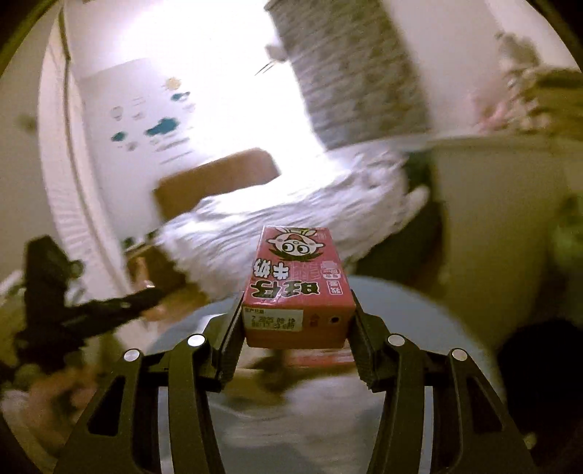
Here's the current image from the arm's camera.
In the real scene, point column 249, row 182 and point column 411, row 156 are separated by 1.9 m, point to point.
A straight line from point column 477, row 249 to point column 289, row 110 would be 2.4 m long.
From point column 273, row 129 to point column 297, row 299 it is 2.9 m.
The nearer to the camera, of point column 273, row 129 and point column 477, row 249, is point column 477, row 249.
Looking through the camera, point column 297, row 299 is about 0.1 m away.
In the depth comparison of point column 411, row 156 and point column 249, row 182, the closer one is point column 411, row 156.
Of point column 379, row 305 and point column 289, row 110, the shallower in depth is point column 379, row 305.
